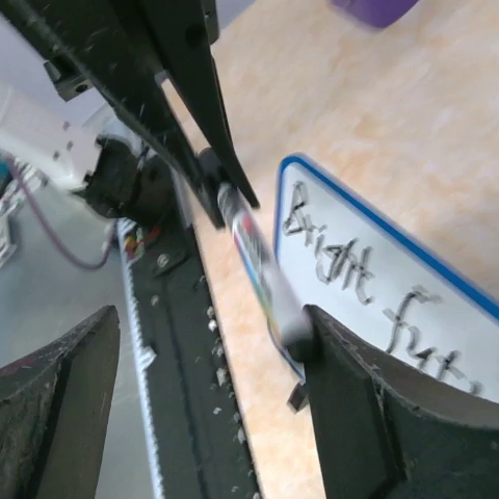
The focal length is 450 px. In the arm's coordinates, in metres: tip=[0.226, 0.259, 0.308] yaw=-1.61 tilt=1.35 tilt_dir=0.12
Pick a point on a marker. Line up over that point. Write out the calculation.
Marker: pixel (289, 321)
Going straight down, the gripper lands at: (420, 400)
Offset right in the picture ≈ 0.027 m (as if seen from straight overhead; perspective puts the point's pixel left of the landing spot)
Offset up in the picture ≈ -0.006 m (as if seen from straight overhead; perspective puts the point's pixel above the landing spot)
Picture right, in the arm's axes = (cos(yaw), sin(yaw)) = (cos(-1.61), sin(-1.61)) = (-0.039, -0.999)
Picture up, in the arm's axes = (-sin(yaw), cos(yaw)) = (0.999, -0.039)
Move = offset right · picture right + offset up · picture up = 0.027 · (-0.039, -0.999) + (-0.006) · (0.999, -0.039) = (-0.007, -0.027) m
Goal = tip + move = (0.226, 0.259) + (-0.007, -0.027) = (0.219, 0.232) m
Distance to move = √((-0.007)² + (-0.027)²) = 0.028 m
Already lined up (within 0.02 m)? 0.028 ≥ 0.02, so no
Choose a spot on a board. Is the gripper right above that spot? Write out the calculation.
Board: pixel (360, 270)
Going straight down, the gripper lands at: (420, 400)
Offset right in the picture ≈ 0.010 m (as if seen from straight overhead; perspective puts the point's pixel left of the landing spot)
Offset up in the picture ≈ 0.062 m
Picture right, in the arm's axes = (cos(yaw), sin(yaw)) = (cos(-1.61), sin(-1.61)) = (-0.039, -0.999)
Picture up, in the arm's axes = (-sin(yaw), cos(yaw)) = (0.999, -0.039)
Move = offset right · picture right + offset up · picture up = 0.010 · (-0.039, -0.999) + 0.062 · (0.999, -0.039) = (0.062, -0.012) m
Goal = tip + move = (0.226, 0.259) + (0.062, -0.012) = (0.288, 0.247) m
Distance to move = √(0.062² + (-0.012)²) = 0.063 m
Lined up (within 0.02 m)? 0.063 ≥ 0.02, so no
